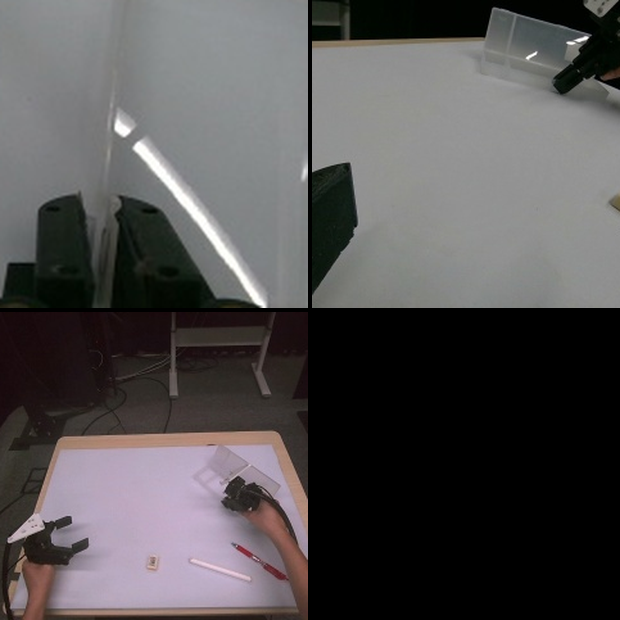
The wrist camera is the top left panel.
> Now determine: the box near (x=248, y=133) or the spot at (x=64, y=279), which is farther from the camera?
box near (x=248, y=133)
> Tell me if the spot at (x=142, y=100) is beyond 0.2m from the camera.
No.
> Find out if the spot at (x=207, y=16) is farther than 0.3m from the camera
No.
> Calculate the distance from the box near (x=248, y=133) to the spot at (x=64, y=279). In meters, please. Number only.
0.081
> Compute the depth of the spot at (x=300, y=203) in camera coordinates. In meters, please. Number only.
0.135
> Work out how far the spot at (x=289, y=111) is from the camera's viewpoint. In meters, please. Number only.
0.142
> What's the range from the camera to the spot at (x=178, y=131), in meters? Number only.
0.130
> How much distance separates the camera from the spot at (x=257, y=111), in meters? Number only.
0.139
